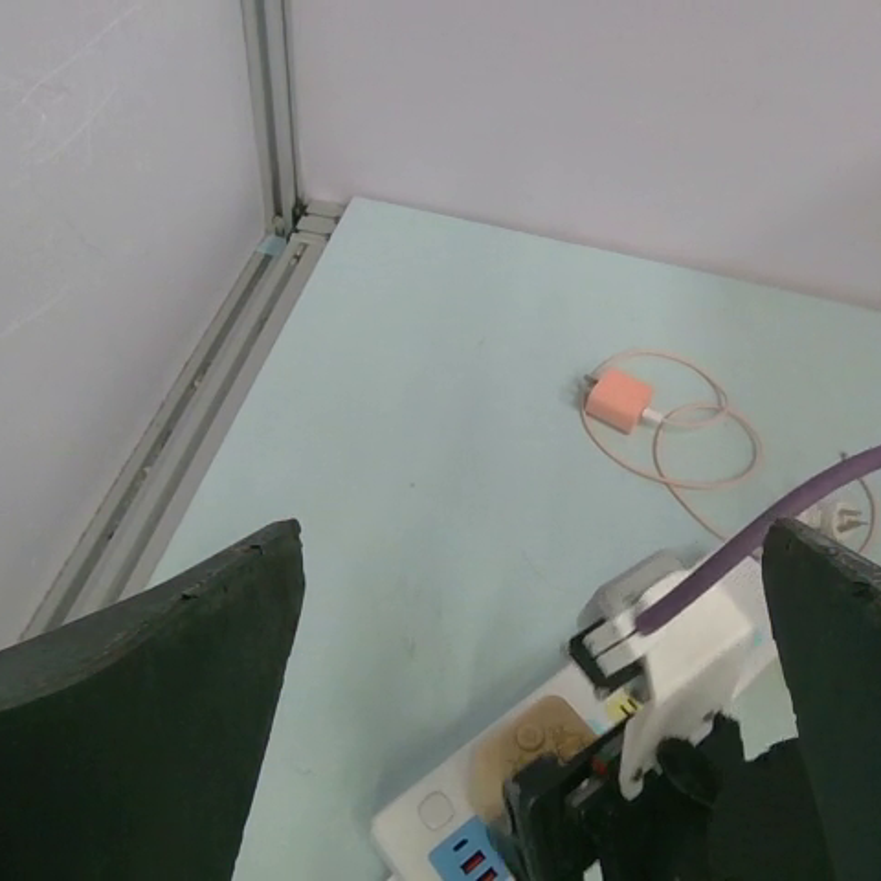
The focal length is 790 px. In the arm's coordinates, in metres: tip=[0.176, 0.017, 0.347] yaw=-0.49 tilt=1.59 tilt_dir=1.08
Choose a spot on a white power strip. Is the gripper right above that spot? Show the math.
White power strip: pixel (423, 817)
Going straight down, the gripper lands: below the picture
Gap right in the picture ≈ -0.012 m
Gap up in the picture ≈ 0.038 m
Picture right, in the arm's axes = (cos(yaw), sin(yaw)) = (cos(-0.49), sin(-0.49)) = (0.882, -0.471)
Picture up, in the arm's axes = (-sin(yaw), cos(yaw)) = (0.471, 0.882)
Move = gap right · picture right + gap up · picture up = -0.012 · (0.882, -0.471) + 0.038 · (0.471, 0.882) = (0.007, 0.039) m
Goal = tip + move = (0.176, 0.017) + (0.007, 0.039) = (0.183, 0.056) m
Length of the move = √(0.007² + 0.039²) = 0.040 m
Lined up (within 0.02 m)? 0.040 ≥ 0.02, so no
